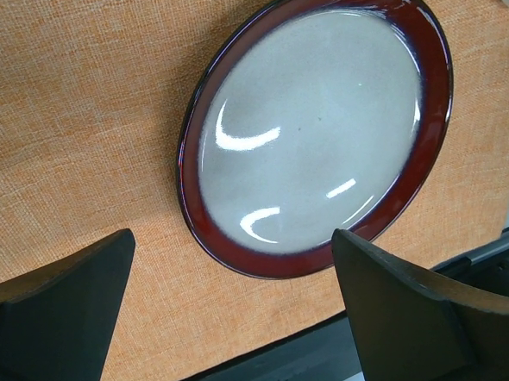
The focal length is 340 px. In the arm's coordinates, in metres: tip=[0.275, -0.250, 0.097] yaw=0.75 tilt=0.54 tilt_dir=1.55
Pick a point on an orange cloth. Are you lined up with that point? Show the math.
Orange cloth: pixel (78, 76)
Going straight down, the gripper lands at: (192, 180)
Gap right in the image ≈ -0.050 m
Gap up in the image ≈ 0.059 m
Image right, in the arm's axes = (cos(yaw), sin(yaw)) = (cos(0.75), sin(0.75)) = (0.732, 0.682)
Image up, in the arm's axes = (-sin(yaw), cos(yaw)) = (-0.682, 0.732)
Move = gap right × image right + gap up × image up = -0.050 × (0.732, 0.682) + 0.059 × (-0.682, 0.732) = (-0.077, 0.009) m
New position = tip + move = (0.275, -0.250) + (-0.077, 0.009) = (0.198, -0.241) m
Distance to move = √((-0.077)² + 0.009²) = 0.078 m
Lined up (within 0.02 m)? 0.078 ≥ 0.02, so no
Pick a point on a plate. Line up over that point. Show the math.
Plate: pixel (317, 114)
Going straight down, the gripper lands at: (192, 180)
Gap right in the image ≈ 0.086 m
Gap up in the image ≈ 0.029 m
Image right, in the arm's axes = (cos(yaw), sin(yaw)) = (cos(0.75), sin(0.75)) = (0.732, 0.682)
Image up, in the arm's axes = (-sin(yaw), cos(yaw)) = (-0.682, 0.732)
Move = gap right × image right + gap up × image up = 0.086 × (0.732, 0.682) + 0.029 × (-0.682, 0.732) = (0.043, 0.080) m
New position = tip + move = (0.275, -0.250) + (0.043, 0.080) = (0.318, -0.170) m
Distance to move = √(0.043² + 0.080²) = 0.091 m
Lined up already (within 0.02 m)? 0.091 ≥ 0.02, so no
